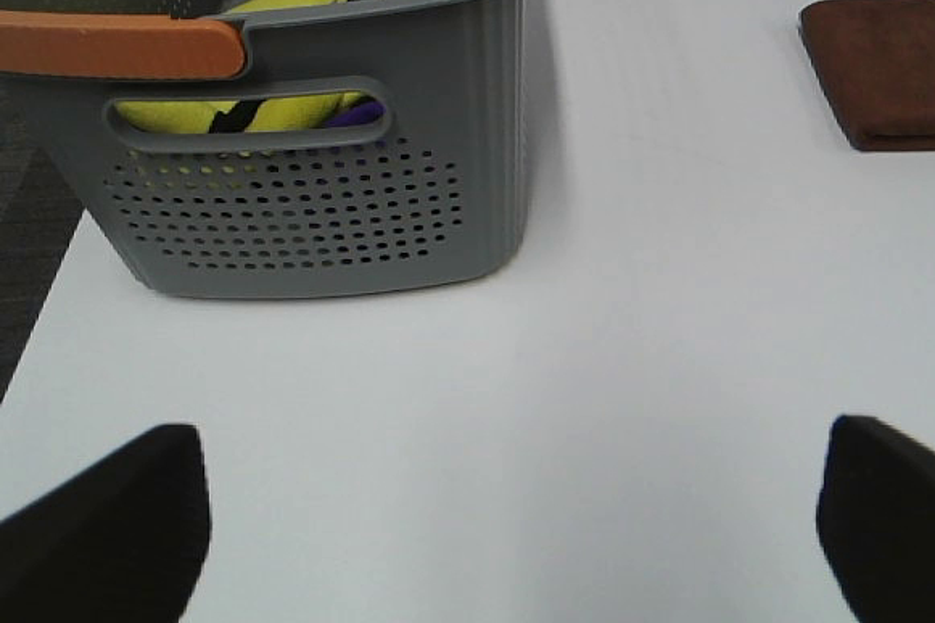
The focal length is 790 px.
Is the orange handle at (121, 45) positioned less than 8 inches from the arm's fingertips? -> no
